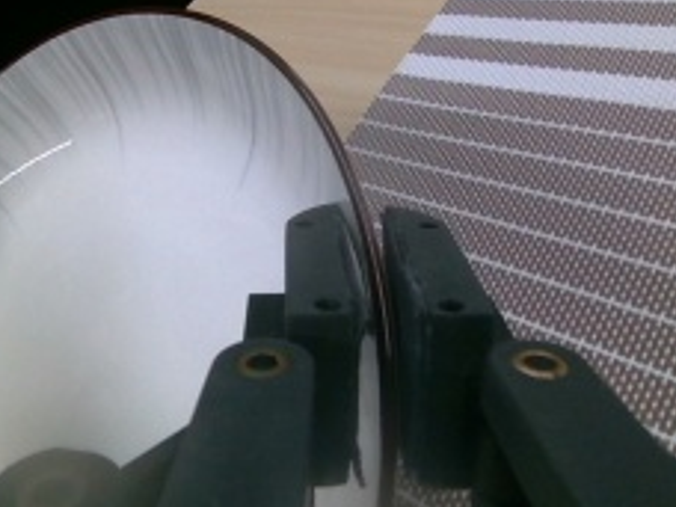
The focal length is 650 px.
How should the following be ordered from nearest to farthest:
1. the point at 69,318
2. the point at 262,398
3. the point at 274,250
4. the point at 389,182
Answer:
1. the point at 262,398
2. the point at 274,250
3. the point at 69,318
4. the point at 389,182

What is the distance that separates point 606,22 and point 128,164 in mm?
161

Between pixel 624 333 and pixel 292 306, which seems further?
pixel 624 333

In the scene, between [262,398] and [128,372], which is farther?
[128,372]

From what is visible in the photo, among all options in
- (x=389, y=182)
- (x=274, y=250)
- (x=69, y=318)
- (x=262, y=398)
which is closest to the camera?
(x=262, y=398)

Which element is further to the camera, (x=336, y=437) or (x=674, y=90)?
(x=674, y=90)

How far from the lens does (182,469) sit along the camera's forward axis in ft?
0.181

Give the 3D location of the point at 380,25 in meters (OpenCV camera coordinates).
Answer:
(0.018, -0.096, 0.267)

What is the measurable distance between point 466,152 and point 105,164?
0.111 m

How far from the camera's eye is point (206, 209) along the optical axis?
0.534ft

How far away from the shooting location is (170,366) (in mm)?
162

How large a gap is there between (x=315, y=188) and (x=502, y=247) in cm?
7.4

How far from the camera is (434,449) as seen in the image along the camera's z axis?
0.081m

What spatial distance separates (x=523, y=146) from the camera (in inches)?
7.83

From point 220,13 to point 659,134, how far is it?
0.764 ft

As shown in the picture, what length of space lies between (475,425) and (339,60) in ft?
0.693

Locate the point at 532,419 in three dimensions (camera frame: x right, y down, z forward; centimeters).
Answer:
(1.8, 1.5, 6.2)

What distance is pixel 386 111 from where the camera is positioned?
0.769 ft

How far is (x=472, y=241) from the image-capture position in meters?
0.187

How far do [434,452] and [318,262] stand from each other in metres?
0.028

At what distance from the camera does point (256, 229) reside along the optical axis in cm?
15.2

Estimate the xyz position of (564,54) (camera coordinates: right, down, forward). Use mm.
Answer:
(75, -66, 214)

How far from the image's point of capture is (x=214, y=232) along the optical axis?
0.530ft
